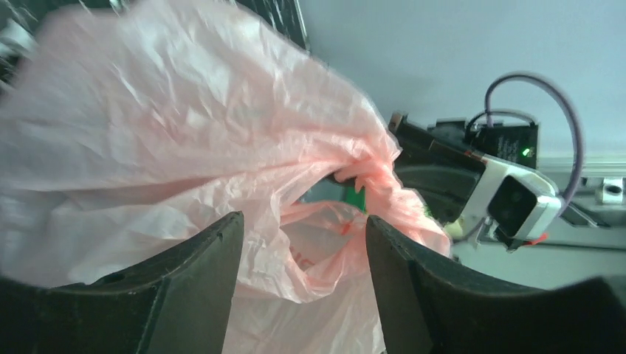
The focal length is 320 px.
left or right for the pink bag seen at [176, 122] Left
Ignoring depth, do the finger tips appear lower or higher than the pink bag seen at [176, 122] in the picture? Lower
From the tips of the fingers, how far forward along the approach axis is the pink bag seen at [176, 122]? Approx. 60mm
